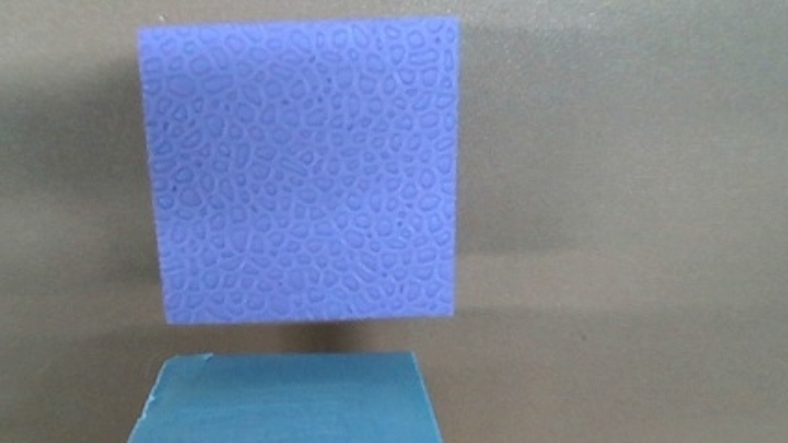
**Question:** I want to know how far the purple block is from the camera. I need it in inches. Format: JSON
**Answer:** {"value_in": 5.3}

**Question:** Does the purple block fit in 1.7 in of space side to side? Format: JSON
**Answer:** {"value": false}

